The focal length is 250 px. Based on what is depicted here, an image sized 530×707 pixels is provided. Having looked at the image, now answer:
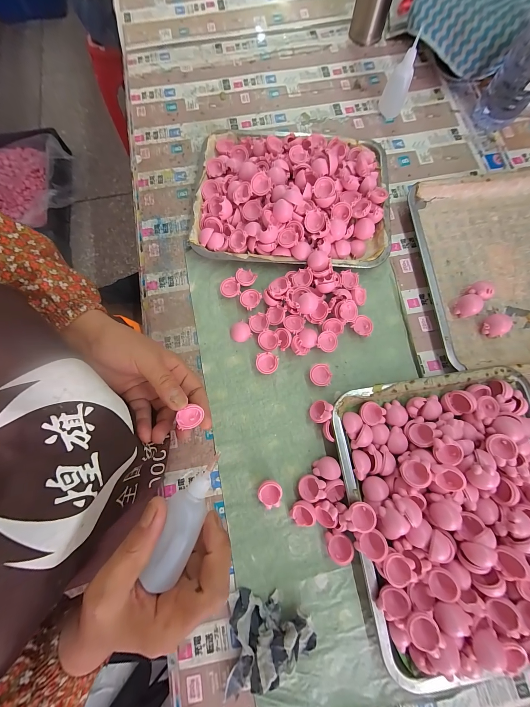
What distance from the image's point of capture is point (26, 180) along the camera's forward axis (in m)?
1.31

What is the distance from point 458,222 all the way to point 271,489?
492 millimetres

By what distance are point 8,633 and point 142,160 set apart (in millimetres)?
587

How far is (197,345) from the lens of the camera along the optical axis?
36.3 centimetres

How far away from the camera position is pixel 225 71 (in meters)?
0.49

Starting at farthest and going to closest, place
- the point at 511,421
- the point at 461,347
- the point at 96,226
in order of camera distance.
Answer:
the point at 96,226 > the point at 461,347 > the point at 511,421

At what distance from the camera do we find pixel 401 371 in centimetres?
35.1

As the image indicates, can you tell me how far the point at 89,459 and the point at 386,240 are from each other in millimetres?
451

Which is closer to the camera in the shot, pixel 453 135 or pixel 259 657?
pixel 259 657

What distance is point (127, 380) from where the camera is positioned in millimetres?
286

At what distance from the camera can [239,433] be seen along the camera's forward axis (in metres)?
0.34

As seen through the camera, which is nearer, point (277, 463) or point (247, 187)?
point (277, 463)

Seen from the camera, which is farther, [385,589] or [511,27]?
[511,27]

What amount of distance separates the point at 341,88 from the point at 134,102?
0.39 m

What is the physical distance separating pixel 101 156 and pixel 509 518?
210.7 centimetres

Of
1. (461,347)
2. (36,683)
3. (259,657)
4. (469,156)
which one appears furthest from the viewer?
(469,156)

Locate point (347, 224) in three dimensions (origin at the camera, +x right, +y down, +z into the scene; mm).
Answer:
(122, -190, 373)

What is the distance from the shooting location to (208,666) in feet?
0.92

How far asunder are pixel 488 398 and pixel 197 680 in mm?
464

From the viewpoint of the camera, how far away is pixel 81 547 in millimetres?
212

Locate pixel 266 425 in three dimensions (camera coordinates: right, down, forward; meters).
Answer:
(0.002, 0.096, 0.338)

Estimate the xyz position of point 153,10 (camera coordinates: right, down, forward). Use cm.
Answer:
(-23.1, -71.0, 52.3)

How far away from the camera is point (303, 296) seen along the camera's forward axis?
338 millimetres
